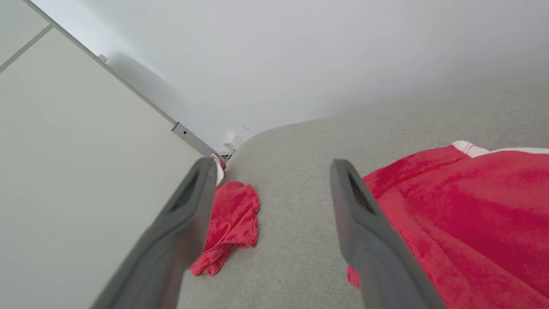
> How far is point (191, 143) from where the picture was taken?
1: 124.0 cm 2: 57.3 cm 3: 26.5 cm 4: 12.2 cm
1
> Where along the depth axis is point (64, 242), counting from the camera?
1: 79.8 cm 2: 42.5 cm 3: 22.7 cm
1
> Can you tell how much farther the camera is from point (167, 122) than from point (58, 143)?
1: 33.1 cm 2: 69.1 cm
1
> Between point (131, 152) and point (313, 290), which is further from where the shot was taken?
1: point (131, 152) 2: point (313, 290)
1
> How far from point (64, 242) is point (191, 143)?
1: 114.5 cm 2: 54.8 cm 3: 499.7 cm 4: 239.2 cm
2
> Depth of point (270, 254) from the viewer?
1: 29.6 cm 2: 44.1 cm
2
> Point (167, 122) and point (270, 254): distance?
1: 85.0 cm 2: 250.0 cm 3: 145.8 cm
1
